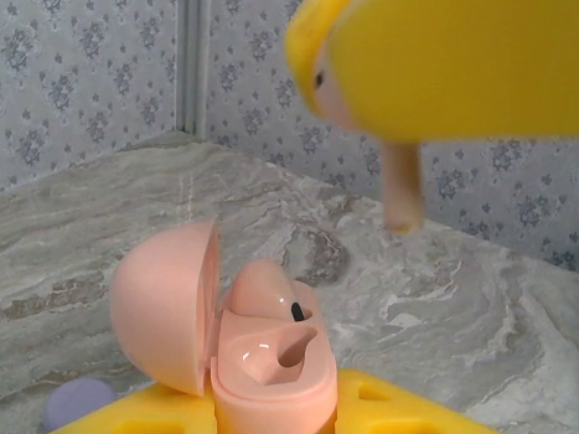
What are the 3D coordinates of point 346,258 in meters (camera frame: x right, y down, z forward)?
(0.066, 0.049, 0.578)

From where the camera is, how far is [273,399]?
0.07 m

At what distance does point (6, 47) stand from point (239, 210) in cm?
34.9

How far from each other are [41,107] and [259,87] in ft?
1.17

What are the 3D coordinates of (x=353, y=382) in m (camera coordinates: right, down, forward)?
(0.010, 0.026, 0.078)

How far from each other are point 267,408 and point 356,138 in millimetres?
748

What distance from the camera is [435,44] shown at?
0.155ft

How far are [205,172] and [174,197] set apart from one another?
3.64 inches

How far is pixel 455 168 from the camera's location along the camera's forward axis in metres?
0.73

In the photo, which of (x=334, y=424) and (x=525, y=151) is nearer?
(x=334, y=424)

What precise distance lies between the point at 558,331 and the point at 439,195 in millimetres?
286

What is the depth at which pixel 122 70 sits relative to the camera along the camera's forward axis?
0.75 m

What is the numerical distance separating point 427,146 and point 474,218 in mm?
128

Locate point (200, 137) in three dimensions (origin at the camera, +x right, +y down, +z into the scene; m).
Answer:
(-0.173, -0.154, 0.932)

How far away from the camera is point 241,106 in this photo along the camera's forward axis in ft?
2.86

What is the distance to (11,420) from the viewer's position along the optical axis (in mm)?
331

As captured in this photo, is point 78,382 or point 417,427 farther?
point 78,382

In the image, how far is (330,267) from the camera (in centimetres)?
55.7

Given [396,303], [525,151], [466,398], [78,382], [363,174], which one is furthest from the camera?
[363,174]

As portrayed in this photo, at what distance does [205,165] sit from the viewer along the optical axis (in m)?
0.75

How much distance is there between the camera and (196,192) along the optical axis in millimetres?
665

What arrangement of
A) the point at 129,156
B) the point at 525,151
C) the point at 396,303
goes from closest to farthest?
the point at 396,303, the point at 525,151, the point at 129,156

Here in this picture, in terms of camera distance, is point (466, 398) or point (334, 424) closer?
point (334, 424)
